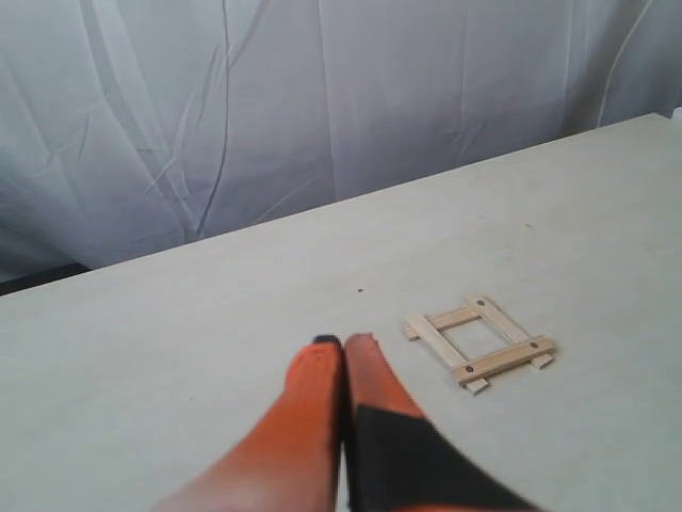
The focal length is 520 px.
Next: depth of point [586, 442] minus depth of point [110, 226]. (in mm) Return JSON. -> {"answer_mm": -367}
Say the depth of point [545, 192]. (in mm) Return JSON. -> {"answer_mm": 798}
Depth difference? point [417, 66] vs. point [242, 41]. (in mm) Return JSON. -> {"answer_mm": 122}
